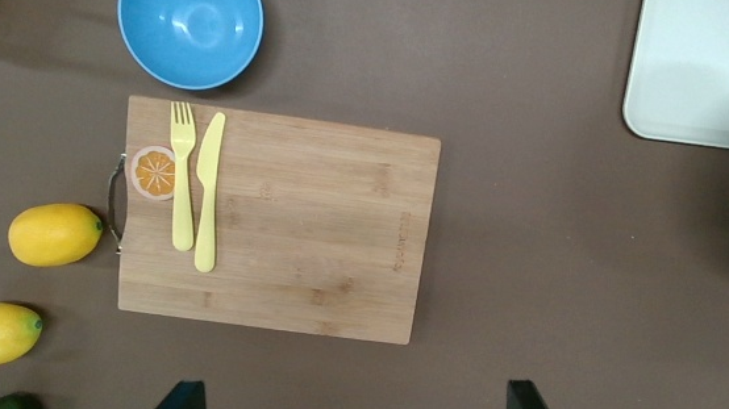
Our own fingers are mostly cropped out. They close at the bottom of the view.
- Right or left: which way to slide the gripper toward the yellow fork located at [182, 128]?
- left
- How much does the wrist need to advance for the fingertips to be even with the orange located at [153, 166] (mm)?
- 376mm
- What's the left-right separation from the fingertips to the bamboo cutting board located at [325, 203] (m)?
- 0.060m to the left
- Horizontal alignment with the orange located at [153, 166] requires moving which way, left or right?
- left
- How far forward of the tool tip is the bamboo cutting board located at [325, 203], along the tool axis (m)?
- 0.390m
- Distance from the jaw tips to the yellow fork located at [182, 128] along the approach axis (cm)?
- 37.3cm
